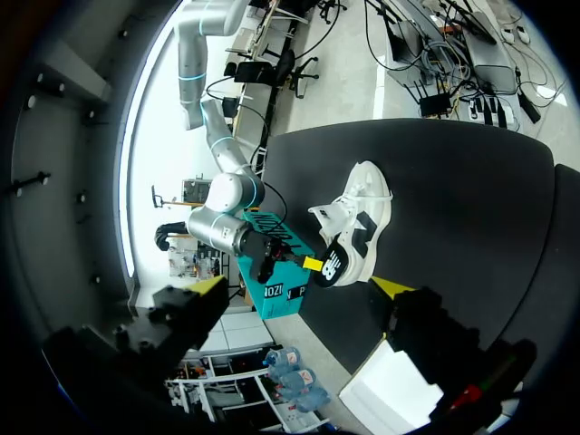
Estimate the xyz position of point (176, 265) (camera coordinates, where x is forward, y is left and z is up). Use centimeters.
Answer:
(308.6, 228.0, -100.7)

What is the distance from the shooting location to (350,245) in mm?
367

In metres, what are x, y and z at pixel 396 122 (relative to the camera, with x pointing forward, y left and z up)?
(0.358, -0.235, 0.207)

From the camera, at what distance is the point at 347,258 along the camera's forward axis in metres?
0.369

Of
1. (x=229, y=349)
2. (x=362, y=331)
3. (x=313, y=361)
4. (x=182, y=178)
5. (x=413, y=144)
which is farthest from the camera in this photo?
(x=182, y=178)

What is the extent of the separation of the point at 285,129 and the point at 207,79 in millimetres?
1683

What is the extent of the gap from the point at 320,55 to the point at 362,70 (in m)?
1.006

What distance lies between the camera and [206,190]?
8.866ft

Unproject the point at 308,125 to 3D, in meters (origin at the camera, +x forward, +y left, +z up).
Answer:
(2.122, -0.173, 1.050)

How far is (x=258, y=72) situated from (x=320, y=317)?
8.661 feet

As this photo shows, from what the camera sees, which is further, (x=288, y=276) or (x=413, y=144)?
(x=288, y=276)

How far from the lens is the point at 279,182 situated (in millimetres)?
904

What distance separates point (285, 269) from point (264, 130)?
316.5 centimetres

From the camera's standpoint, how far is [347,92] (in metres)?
1.525

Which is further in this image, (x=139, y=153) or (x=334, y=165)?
(x=139, y=153)

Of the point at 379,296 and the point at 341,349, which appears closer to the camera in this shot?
the point at 379,296

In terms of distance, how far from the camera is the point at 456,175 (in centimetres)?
24.5

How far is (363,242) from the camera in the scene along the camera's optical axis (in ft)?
1.240

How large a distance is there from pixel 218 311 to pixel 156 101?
3638 mm

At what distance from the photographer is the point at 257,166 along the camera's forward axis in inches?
132.52

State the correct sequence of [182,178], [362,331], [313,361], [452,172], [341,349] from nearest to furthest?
[452,172] → [362,331] → [341,349] → [313,361] → [182,178]

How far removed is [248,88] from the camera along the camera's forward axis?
2830mm

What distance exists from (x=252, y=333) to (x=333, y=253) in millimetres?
3156
